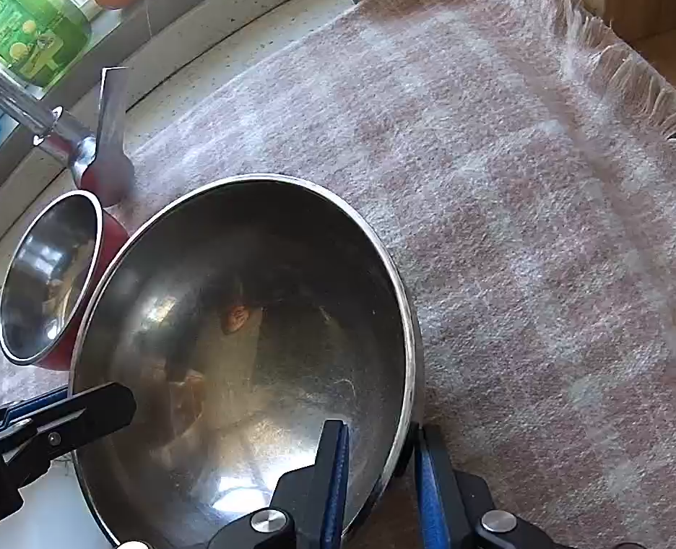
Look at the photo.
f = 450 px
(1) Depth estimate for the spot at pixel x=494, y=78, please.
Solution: Roughly 219mm from the viewpoint.
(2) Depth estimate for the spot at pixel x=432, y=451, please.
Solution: Roughly 100mm from the viewpoint.
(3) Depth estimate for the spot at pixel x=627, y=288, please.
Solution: Roughly 156mm from the viewpoint.
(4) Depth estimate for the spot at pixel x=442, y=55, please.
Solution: Roughly 238mm from the viewpoint.
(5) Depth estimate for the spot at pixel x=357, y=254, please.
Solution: Roughly 143mm from the viewpoint.
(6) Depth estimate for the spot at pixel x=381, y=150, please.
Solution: Roughly 228mm from the viewpoint.
